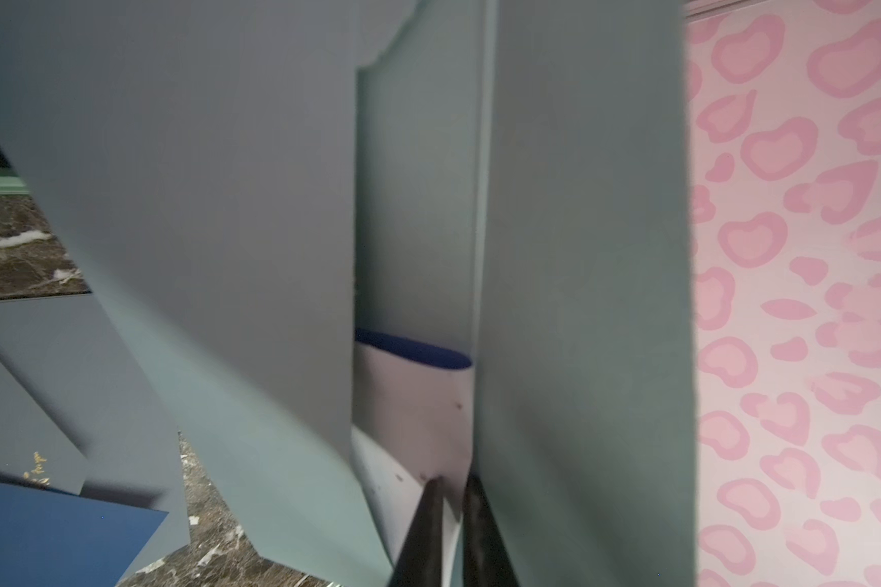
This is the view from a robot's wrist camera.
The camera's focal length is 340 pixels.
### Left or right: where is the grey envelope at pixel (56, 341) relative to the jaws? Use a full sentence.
For alignment with the grey envelope at pixel (56, 341), the direction of travel is left.

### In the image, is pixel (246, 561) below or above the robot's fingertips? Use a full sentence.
In the image, pixel (246, 561) is below the robot's fingertips.

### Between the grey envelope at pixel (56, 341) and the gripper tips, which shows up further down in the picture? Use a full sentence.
In the picture, the gripper tips appear further down.

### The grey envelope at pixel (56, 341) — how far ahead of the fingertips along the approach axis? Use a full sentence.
For the fingertips to be even with the grey envelope at pixel (56, 341), the arm must advance 131 mm.

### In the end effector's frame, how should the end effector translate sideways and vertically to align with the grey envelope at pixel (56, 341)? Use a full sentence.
The alignment correction needed for the grey envelope at pixel (56, 341) in the gripper frame is 269 mm to the left and 36 mm down.

